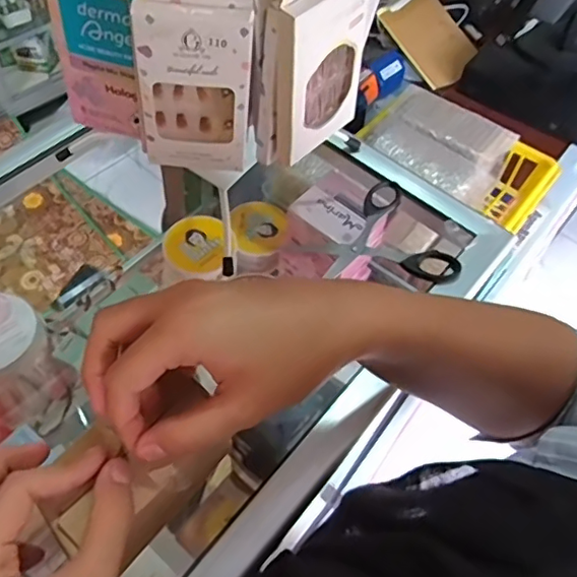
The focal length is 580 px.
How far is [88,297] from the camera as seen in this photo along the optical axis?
2.300 feet

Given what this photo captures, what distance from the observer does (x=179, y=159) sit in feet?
1.331

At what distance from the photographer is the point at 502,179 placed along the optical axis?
90.0 centimetres

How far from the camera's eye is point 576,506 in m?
0.253

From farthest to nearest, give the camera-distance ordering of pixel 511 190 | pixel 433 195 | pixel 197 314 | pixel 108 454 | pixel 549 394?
1. pixel 511 190
2. pixel 433 195
3. pixel 549 394
4. pixel 108 454
5. pixel 197 314

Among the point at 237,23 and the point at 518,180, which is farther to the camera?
the point at 518,180

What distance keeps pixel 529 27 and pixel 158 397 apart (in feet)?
2.781

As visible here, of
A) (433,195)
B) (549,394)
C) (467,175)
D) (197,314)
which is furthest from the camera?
(467,175)

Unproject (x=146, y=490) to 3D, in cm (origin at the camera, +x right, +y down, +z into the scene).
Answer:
(-7.3, 10.3, 30.5)

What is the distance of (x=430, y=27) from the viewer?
102.2 cm

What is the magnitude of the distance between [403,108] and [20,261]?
1.226 metres

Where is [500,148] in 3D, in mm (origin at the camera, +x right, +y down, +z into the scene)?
(307, -204, 847)

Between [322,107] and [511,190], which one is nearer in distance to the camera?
[322,107]

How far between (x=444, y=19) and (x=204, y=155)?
32.10 inches

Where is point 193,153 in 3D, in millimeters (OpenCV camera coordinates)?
(-67, -95, 401)

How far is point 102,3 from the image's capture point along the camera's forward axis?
339 mm

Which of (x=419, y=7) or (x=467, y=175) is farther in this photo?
(x=419, y=7)

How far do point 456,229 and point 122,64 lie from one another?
309 millimetres

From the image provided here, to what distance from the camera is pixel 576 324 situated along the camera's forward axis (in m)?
1.757

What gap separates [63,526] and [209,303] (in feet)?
0.433

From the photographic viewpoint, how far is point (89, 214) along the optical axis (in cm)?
175.1

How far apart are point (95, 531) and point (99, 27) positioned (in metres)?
0.289

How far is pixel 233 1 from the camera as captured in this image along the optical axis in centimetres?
31.8
